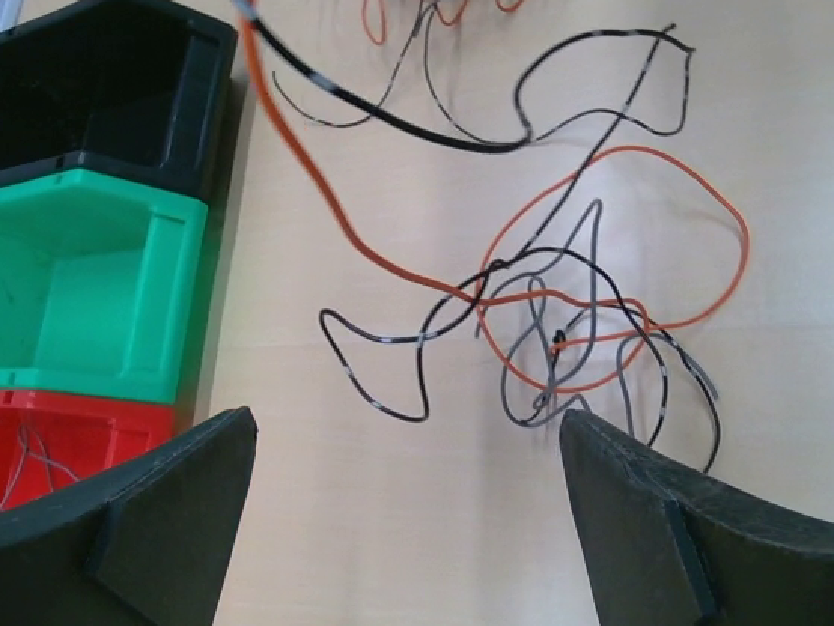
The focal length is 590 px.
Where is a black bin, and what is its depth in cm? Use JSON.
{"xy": [109, 85], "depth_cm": 42.0}
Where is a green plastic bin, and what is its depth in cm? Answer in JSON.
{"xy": [71, 265], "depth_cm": 42.3}
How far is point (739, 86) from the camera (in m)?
0.258
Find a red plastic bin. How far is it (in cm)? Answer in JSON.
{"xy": [0, 411], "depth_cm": 31.1}
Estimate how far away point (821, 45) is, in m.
0.248
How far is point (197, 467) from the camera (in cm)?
11.5
